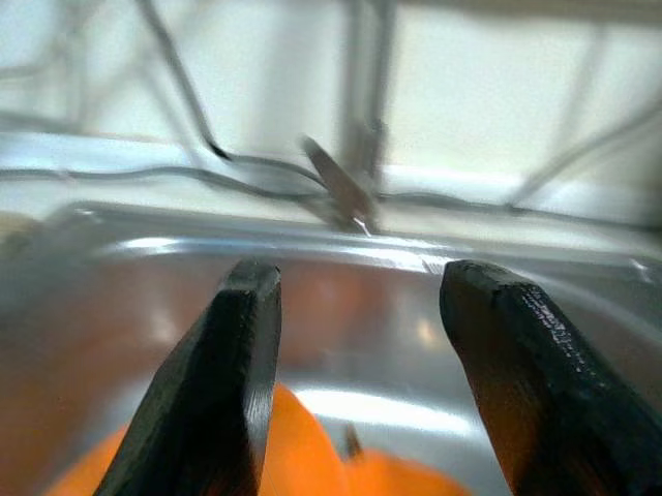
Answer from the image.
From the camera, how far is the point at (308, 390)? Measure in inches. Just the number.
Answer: 16.1
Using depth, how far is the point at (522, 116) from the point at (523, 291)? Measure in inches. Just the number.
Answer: 14.5
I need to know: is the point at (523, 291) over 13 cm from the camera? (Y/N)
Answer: N
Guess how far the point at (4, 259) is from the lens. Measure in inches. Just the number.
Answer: 11.7
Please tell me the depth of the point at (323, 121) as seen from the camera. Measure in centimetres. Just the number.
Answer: 40.1
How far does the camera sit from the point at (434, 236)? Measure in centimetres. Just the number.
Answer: 38.3
